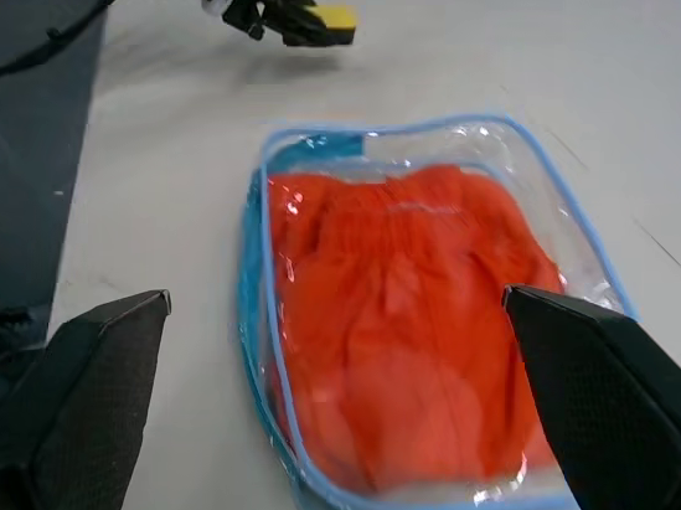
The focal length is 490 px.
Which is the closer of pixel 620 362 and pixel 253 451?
pixel 620 362

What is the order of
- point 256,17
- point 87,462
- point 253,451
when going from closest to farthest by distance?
1. point 87,462
2. point 253,451
3. point 256,17

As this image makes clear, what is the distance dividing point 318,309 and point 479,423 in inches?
3.68

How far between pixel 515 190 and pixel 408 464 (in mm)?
235

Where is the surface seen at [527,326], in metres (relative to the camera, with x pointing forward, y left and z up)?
(0.095, -0.036, -0.014)

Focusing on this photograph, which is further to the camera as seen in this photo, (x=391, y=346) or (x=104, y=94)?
(x=104, y=94)

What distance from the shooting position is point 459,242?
288 millimetres

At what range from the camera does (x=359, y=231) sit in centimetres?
28.7

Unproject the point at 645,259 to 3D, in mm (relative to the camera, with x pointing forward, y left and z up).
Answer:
(334, -205, -3)

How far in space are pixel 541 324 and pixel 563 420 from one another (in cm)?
1.7

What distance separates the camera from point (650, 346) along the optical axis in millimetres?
70

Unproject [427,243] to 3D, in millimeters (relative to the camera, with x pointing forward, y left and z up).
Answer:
(284, -50, 6)

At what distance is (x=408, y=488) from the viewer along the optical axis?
20.4 cm

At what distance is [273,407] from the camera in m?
0.22

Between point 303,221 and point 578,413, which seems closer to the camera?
point 578,413

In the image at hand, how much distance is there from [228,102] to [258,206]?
179 millimetres

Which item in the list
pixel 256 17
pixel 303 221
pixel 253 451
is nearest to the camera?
pixel 253 451

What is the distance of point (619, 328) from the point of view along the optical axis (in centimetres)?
7.4

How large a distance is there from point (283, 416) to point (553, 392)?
149mm

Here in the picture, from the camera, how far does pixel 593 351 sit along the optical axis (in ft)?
0.24

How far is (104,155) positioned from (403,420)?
0.30 m

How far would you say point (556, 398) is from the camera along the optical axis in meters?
0.08

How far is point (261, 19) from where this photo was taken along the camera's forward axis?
16.23 inches
